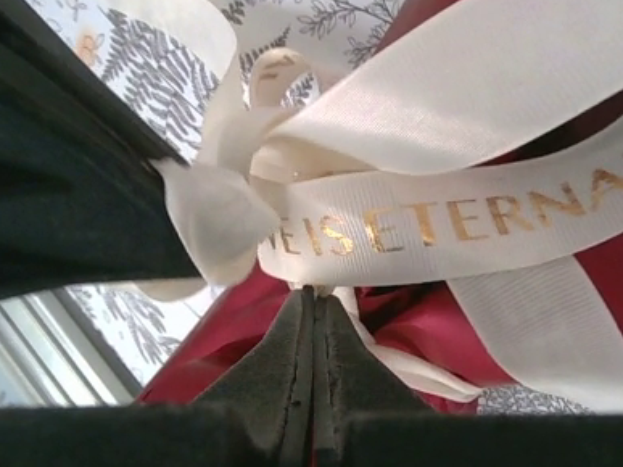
pixel column 158, row 111 to the ribbon seen at column 514, row 74 straight line = 200 mm
range to pixel column 39, row 380 = 410 mm
the ribbon seen at column 514, row 74 depth from viewpoint = 100 mm
pixel column 454, row 176 z distance from camera = 119 mm
